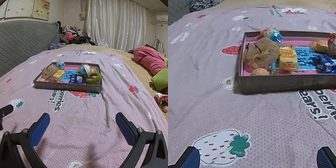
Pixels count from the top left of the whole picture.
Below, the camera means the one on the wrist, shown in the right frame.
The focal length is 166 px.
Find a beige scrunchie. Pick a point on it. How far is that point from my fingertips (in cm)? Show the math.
Where the fingertips would meet: at (259, 146), depth ≈ 13.1 cm
Beige scrunchie: at (262, 52), depth ≈ 34.1 cm
Forward = object depth - fingertip depth = 34.1 - 13.1 = 21.0 cm
Right of the fingertips ≈ 0.6 cm
Down from the fingertips ≈ -14.2 cm
Total distance = √(forward² + right² + down²) = √(21.0² + 0.6² + (-14.2)²) = 25.4 cm
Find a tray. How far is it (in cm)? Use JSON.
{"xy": [305, 82], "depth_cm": 30.0}
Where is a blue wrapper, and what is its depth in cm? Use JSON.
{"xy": [329, 64], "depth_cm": 31.8}
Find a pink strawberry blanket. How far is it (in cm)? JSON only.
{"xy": [182, 91], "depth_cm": 29.8}
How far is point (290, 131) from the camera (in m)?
0.23
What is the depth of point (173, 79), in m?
0.33
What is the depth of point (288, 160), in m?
0.19
